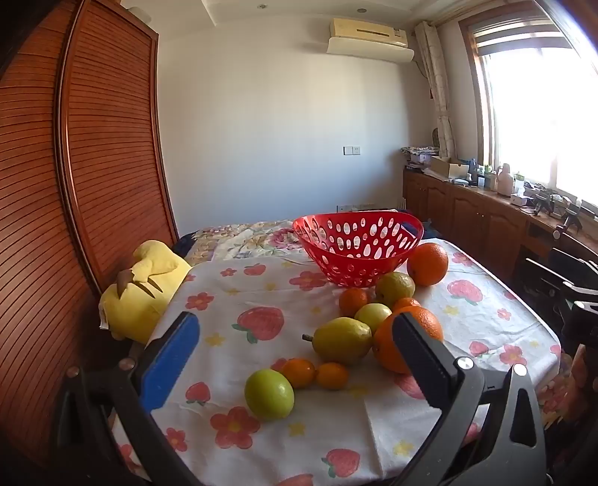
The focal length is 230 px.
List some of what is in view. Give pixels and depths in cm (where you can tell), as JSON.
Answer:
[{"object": "table", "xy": [262, 441], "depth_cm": 16.7}, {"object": "red plastic basket", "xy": [359, 254]}, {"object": "yellow-green pear", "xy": [342, 340], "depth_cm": 23.3}, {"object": "green lime-like fruit", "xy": [269, 393], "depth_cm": 18.4}, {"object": "rounder green-yellow fruit", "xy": [395, 288], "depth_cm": 31.8}, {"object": "yellow plush toy", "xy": [140, 288], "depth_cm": 52.3}]

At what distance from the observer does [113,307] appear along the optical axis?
0.437 m

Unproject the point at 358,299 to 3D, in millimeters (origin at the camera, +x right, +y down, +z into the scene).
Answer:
(90, 75, 321)

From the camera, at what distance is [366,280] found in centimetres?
36.6

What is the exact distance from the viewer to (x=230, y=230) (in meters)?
1.427

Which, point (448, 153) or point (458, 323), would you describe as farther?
point (448, 153)

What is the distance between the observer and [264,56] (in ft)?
5.218

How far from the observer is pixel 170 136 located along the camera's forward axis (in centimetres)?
183.0

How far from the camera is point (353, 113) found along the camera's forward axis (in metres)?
1.908

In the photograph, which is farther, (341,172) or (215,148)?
(341,172)

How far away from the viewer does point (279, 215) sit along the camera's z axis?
2308 mm

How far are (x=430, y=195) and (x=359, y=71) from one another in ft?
4.582

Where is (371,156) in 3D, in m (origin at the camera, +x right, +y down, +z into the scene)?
(0.757, -0.922, 2.112)

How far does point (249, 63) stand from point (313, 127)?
91.4cm

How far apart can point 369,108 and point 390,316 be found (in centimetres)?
228.6

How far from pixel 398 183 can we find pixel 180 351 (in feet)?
8.397

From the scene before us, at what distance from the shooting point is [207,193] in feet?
7.004

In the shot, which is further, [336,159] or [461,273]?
[336,159]
